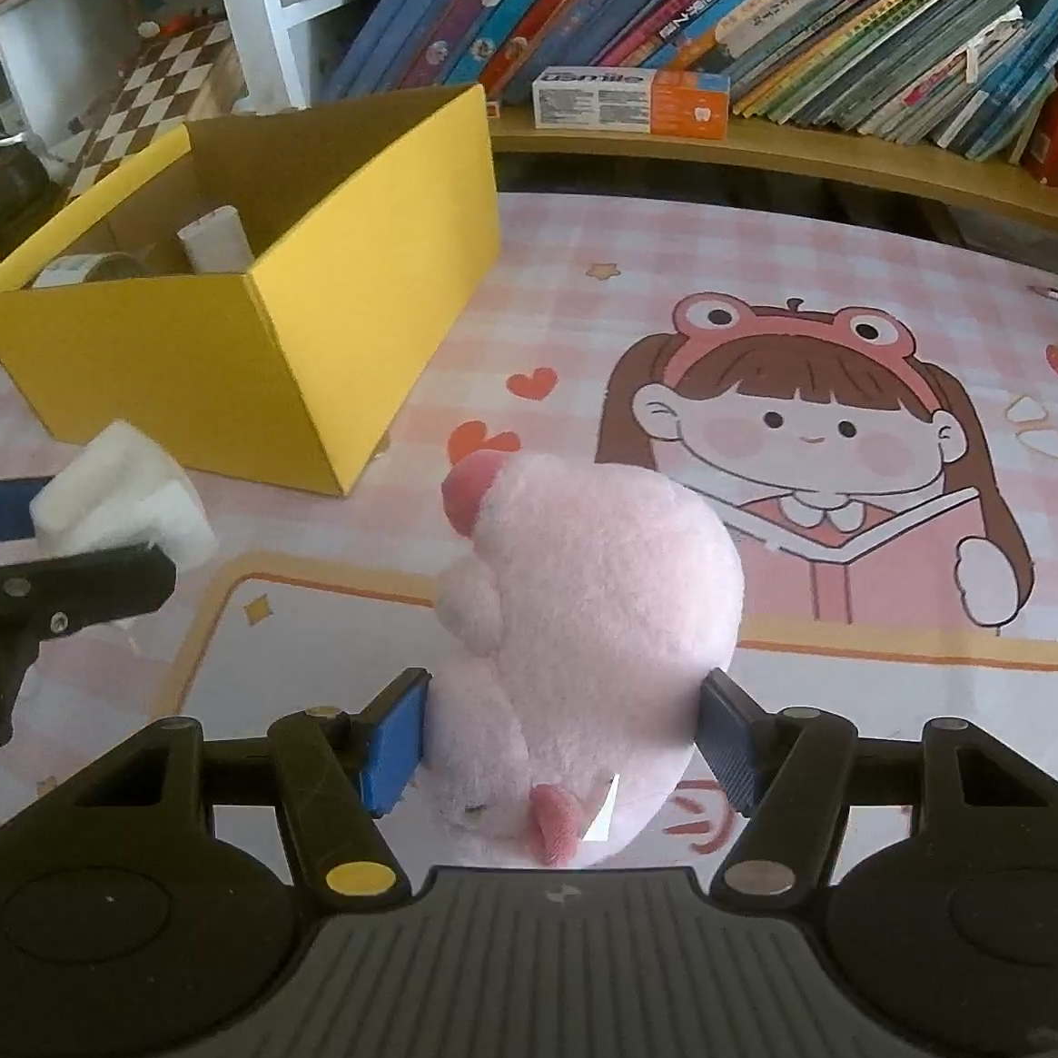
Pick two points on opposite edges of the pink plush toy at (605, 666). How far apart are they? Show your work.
Actual size ≈ 5.1 cm
Edges: (455, 656), (705, 674)
Apparent size = √((705 - 455)² + (674 - 656)²) = 251 px
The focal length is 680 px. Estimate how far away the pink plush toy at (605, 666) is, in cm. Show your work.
Depth = focal length · actual size / apparent size = 680 · 5.1 / 251 = 13.8 cm
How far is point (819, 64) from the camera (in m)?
0.406
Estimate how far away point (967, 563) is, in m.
0.253
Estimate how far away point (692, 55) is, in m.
0.434
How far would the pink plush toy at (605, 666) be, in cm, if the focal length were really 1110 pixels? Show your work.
Depth = focal length · actual size / apparent size = 1110 · 5.1 / 251 = 22.6 cm
